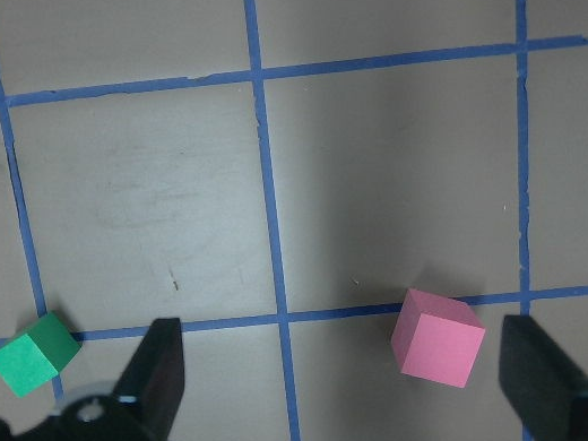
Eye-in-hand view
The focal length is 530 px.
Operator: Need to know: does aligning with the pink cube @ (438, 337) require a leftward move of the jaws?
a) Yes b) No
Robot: b)
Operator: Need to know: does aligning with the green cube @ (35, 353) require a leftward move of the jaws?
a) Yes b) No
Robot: a)
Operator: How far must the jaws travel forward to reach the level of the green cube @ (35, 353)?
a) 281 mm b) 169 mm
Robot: a)
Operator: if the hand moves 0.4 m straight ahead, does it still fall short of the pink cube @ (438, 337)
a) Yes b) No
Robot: b)
